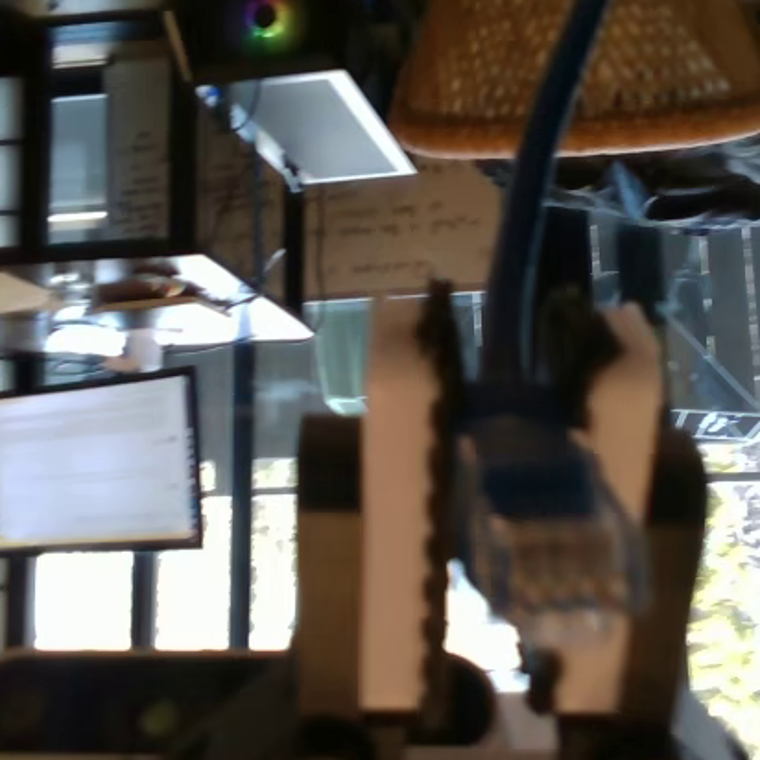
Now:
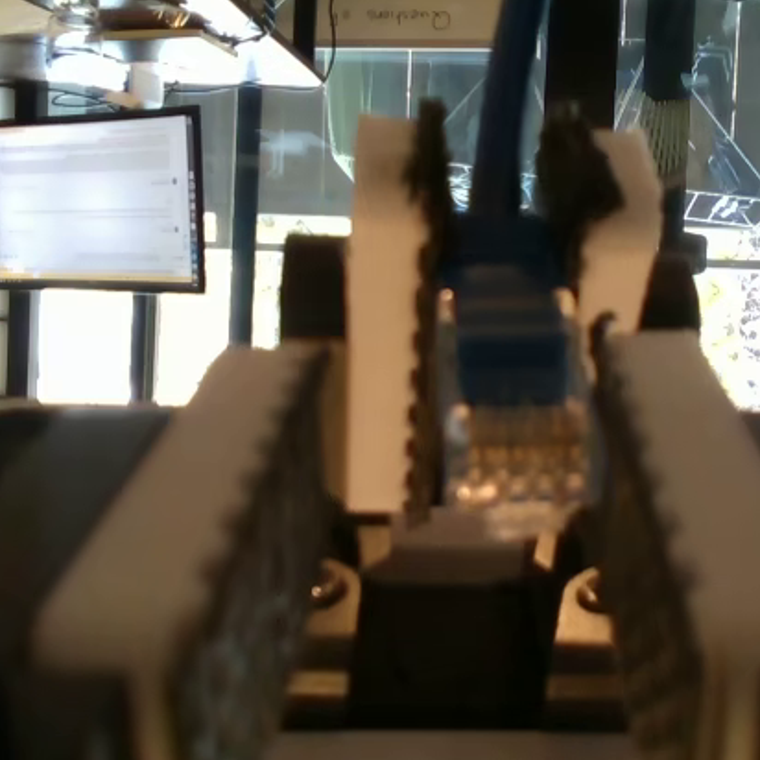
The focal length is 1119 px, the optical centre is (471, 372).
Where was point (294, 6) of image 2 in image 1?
[284, 267]
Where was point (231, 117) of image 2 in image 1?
[226, 372]
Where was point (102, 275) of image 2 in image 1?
[100, 537]
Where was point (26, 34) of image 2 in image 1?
[25, 311]
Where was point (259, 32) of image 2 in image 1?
[251, 294]
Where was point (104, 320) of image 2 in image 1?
[102, 582]
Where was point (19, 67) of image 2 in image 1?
[18, 341]
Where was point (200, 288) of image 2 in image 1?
[198, 543]
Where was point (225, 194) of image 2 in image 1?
[223, 444]
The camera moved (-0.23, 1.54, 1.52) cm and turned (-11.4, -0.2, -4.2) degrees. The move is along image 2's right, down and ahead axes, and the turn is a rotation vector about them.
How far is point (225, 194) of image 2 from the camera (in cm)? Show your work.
In image 1: (223, 444)
Lens distortion: small
Corrected for the turn = (223, 444) rotated by (11.4, 0.2, 4.2) degrees = (229, 202)
Shift in y = 202 - 194 = 8 px, too small to triangulate
Depth by eye ~ 252.9 cm
